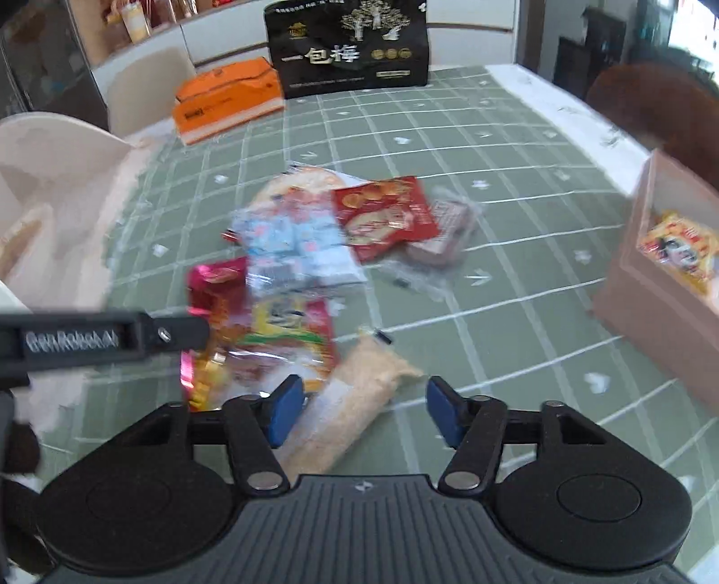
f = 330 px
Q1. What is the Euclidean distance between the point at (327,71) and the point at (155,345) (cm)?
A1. 46.6

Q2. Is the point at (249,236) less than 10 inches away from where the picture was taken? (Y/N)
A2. Y

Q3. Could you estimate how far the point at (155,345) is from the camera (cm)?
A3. 11.9

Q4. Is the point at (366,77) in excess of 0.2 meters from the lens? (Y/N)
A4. Y

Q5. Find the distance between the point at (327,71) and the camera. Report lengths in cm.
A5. 41.0

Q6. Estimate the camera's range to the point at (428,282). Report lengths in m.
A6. 0.221

